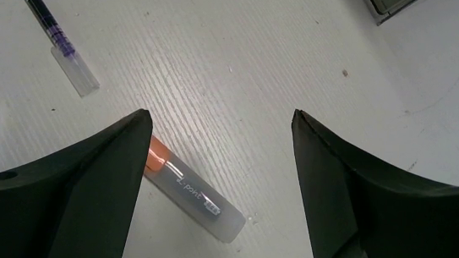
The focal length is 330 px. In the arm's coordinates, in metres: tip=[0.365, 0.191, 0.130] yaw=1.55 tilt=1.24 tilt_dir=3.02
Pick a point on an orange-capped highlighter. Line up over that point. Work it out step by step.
Orange-capped highlighter: at (166, 170)
Spot straight below the gripper: (184, 150)
Error right in the image: about -0.015 m
Error up in the image: about -0.016 m
Image right, in the arm's axes = (cos(yaw), sin(yaw)) = (cos(1.55), sin(1.55)) = (0.021, 1.000)
Image up, in the arm's axes = (-sin(yaw), cos(yaw)) = (-1.000, 0.021)
Move = error right * image right + error up * image up = -0.015 * (0.021, 1.000) + (-0.016) * (-1.000, 0.021) = (0.016, -0.015) m
Goal = tip + move = (0.365, 0.191) + (0.016, -0.015) = (0.381, 0.176) m
Distance to move = sqrt(0.016^2 + (-0.015)^2) = 0.022 m
Already lined up (within 0.02 m)? 0.022 >= 0.02, so no
